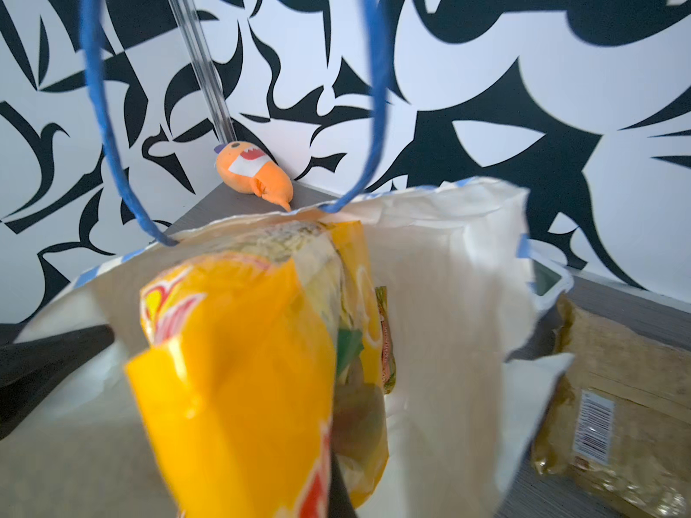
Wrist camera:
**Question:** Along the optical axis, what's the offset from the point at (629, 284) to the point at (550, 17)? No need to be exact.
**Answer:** Looks like -0.14m.

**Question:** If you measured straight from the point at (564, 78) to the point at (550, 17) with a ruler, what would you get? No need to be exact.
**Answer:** Just about 0.06m.

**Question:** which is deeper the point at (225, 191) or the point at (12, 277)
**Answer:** The point at (225, 191) is farther.

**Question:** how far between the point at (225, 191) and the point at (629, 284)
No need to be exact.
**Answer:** Around 0.76m.

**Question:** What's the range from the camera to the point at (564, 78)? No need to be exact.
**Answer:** Close to 0.38m.

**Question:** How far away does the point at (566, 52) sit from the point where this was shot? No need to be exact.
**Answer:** Somewhere near 0.37m.

